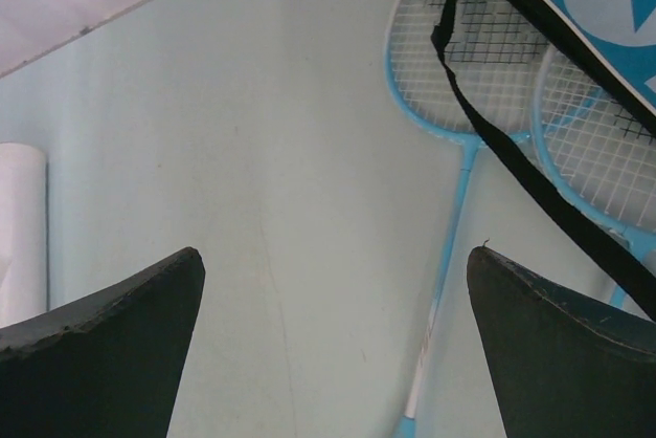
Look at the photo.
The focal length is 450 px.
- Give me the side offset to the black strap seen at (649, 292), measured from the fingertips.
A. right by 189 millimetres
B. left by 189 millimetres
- A. right by 189 millimetres
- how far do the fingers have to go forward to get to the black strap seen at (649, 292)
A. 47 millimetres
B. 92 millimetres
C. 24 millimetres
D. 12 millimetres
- A. 47 millimetres
